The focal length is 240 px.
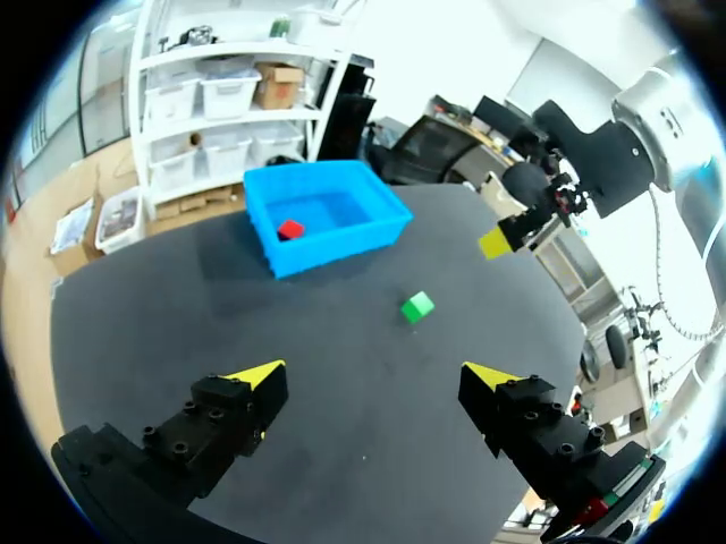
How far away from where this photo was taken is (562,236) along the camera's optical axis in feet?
7.038

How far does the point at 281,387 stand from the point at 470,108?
10.805 ft

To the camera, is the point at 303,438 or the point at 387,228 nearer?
the point at 303,438

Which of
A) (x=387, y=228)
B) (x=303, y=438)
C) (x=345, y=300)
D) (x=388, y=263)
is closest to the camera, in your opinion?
(x=303, y=438)

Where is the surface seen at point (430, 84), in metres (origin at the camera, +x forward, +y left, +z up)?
(1.773, -0.572, 1.937)

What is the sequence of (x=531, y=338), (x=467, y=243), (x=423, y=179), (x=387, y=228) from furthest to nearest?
(x=423, y=179) > (x=467, y=243) > (x=531, y=338) > (x=387, y=228)

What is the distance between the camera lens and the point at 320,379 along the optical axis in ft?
0.814

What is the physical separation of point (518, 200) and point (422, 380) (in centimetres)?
173.3

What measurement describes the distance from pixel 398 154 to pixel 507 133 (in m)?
2.039

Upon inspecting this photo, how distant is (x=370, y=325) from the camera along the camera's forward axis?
0.314 meters

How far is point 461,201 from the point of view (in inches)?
26.43

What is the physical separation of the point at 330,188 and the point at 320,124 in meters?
1.142

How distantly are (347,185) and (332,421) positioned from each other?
41.0 centimetres

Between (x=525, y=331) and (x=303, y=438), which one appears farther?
(x=525, y=331)

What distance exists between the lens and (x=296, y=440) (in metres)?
0.197

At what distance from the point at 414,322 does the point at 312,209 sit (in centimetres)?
25.7

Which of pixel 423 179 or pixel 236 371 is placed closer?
pixel 236 371

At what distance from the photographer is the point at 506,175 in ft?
5.064

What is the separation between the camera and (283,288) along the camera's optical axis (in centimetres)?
29.7

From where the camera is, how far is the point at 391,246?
42.4cm

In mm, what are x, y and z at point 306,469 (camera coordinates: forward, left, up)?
(181, 69, -199)

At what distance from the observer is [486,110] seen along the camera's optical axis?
216.4cm

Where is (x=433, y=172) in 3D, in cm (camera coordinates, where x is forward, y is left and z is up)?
(135.1, -37.4, 64.7)
